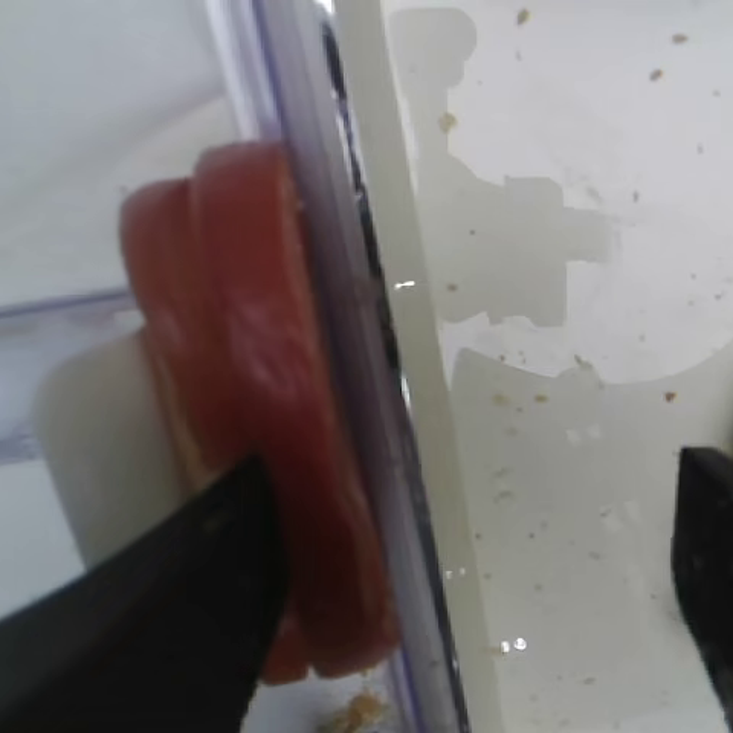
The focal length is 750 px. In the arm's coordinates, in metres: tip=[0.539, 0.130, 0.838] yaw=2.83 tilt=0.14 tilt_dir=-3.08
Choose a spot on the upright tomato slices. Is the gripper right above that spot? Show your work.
Upright tomato slices: pixel (248, 384)
Where the gripper would land: (448, 375)
Gap right in the image ≈ -0.035 m
Gap up in the image ≈ 0.024 m
Image right, in the arm's axes = (cos(yaw), sin(yaw)) = (cos(2.83), sin(2.83)) = (-0.952, 0.307)
Image up, in the arm's axes = (-sin(yaw), cos(yaw)) = (-0.307, -0.952)
Move = gap right · image right + gap up · image up = -0.035 · (-0.952, 0.307) + 0.024 · (-0.307, -0.952) = (0.026, -0.034) m
New position = tip + move = (0.539, 0.130) + (0.026, -0.034) = (0.565, 0.096) m
Distance to move = √(0.026² + (-0.034)²) = 0.043 m
Lined up (within 0.02 m)? 0.043 ≥ 0.02, so no
